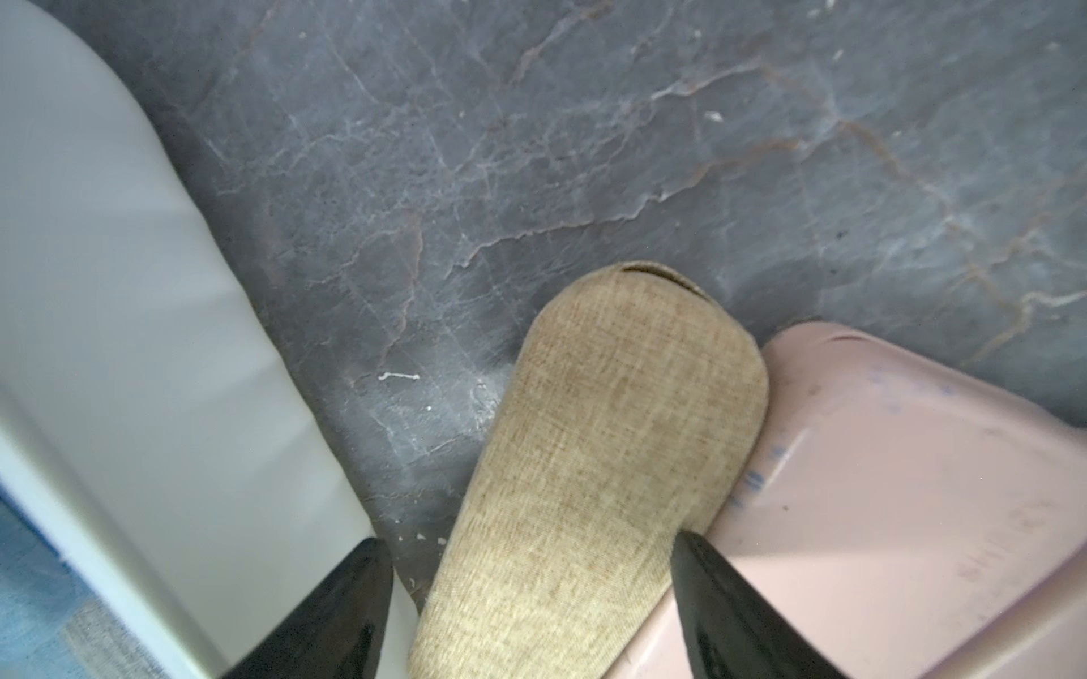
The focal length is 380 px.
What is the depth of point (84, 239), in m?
0.082
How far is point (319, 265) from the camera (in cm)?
12.1
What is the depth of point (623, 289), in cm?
8.1
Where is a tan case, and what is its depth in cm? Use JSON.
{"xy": [606, 447], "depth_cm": 9.0}
